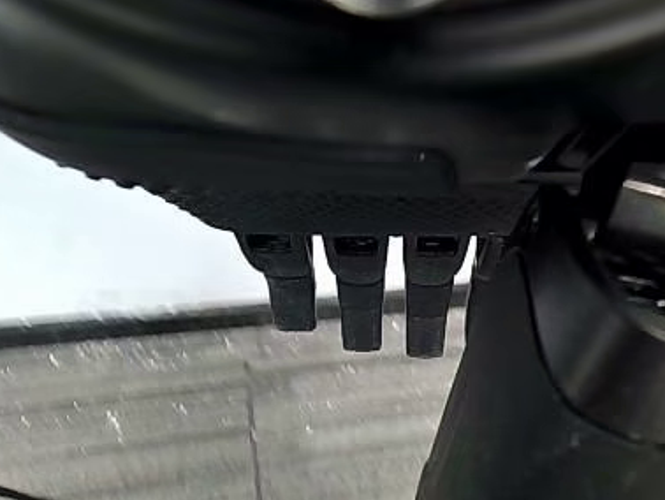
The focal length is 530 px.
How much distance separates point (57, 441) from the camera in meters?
0.60

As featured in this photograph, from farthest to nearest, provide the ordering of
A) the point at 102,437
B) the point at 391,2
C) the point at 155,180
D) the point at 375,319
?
1. the point at 102,437
2. the point at 375,319
3. the point at 155,180
4. the point at 391,2

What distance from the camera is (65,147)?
65 millimetres

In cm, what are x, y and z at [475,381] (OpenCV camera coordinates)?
(1.9, 1.7, 6.8)

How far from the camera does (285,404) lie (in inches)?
24.09

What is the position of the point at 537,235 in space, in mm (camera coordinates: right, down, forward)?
(24, -2, 61)

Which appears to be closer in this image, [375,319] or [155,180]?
[155,180]

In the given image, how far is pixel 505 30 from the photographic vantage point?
1.82 inches

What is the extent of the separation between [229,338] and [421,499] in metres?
0.58

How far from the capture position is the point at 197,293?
62.5 cm

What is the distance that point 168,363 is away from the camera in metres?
0.64

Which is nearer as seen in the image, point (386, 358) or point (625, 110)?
point (625, 110)

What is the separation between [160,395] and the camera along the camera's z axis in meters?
0.62

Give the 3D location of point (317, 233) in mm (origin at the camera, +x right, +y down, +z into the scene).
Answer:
(-2, -3, 96)

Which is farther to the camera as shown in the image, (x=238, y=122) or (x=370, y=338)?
(x=370, y=338)

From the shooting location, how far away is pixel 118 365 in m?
0.64

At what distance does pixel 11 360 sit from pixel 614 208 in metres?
0.71

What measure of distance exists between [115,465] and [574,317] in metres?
0.64

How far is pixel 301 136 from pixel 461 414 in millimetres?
42

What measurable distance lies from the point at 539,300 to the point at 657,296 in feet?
0.05

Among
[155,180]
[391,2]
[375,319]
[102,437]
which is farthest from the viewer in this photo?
[102,437]

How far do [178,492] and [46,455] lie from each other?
0.14 metres

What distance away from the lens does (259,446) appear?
59.5 centimetres
